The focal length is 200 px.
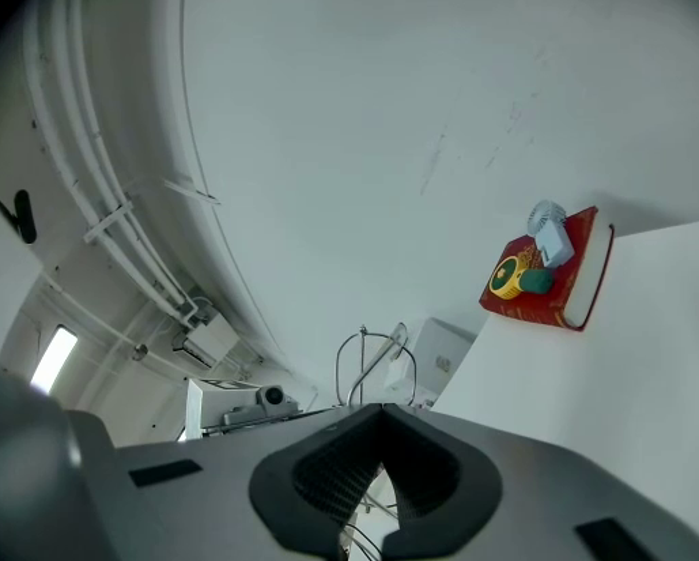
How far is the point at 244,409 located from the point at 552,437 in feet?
1.22

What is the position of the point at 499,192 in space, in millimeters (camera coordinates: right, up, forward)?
(353, 224, 402)

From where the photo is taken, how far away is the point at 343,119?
1.678 ft

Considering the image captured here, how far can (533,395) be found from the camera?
0.23 m

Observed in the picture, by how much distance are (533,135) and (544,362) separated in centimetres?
45.7

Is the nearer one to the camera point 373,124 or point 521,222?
point 521,222

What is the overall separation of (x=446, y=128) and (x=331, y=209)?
1.458ft

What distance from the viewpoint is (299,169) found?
679mm

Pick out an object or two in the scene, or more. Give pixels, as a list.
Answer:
- glasses (392, 345)

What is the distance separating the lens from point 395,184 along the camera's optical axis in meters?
0.56

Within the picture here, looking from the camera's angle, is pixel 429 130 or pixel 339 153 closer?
pixel 429 130

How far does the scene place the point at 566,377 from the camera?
0.18 metres

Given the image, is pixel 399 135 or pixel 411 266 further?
pixel 411 266

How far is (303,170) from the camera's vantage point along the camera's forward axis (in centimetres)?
67.4

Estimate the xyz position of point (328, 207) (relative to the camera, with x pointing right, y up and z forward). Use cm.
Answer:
(-7.8, 25.8, 72.1)

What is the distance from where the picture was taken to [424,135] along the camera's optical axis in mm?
428

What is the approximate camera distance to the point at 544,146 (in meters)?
0.28

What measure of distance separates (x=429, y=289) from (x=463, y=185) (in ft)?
1.25
